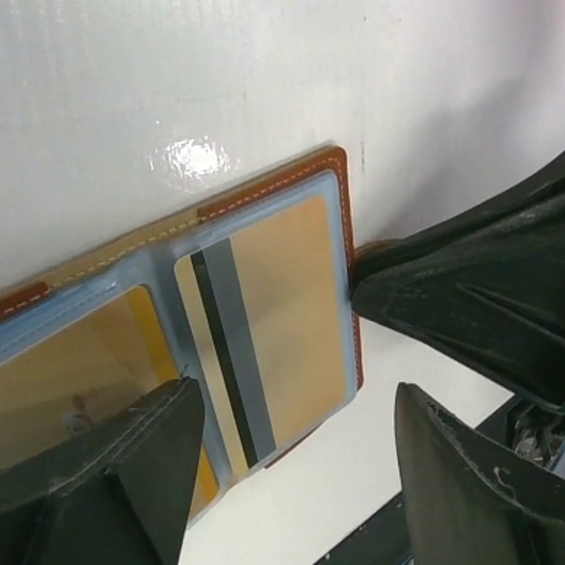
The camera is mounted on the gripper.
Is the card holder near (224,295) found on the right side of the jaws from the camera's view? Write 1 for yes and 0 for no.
0
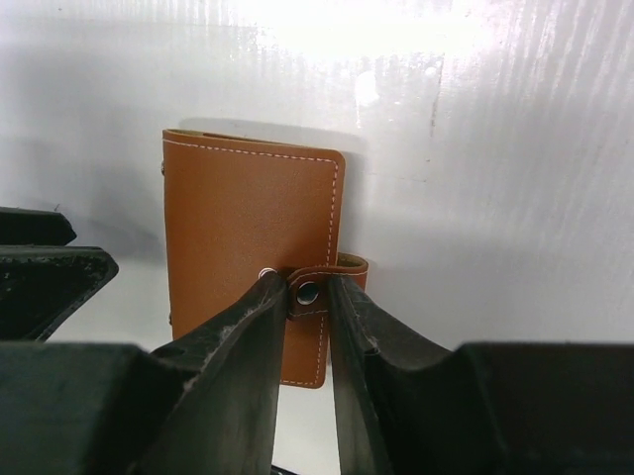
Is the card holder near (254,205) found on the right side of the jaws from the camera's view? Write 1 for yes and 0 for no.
0
